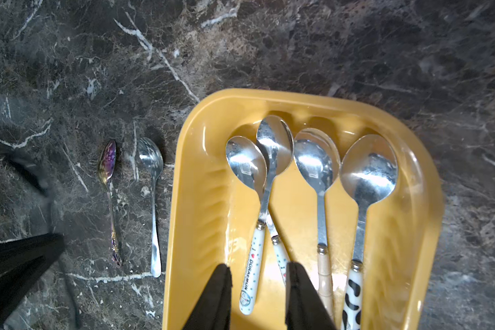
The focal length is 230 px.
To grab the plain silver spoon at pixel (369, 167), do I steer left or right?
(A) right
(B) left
A
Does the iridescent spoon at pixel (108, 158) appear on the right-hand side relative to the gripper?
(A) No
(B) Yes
A
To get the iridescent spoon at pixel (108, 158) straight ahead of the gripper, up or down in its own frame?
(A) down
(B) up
A
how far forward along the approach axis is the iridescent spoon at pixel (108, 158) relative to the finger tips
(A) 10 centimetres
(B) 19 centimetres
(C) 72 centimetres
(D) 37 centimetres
B
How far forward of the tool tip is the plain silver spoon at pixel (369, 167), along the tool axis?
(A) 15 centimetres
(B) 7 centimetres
B
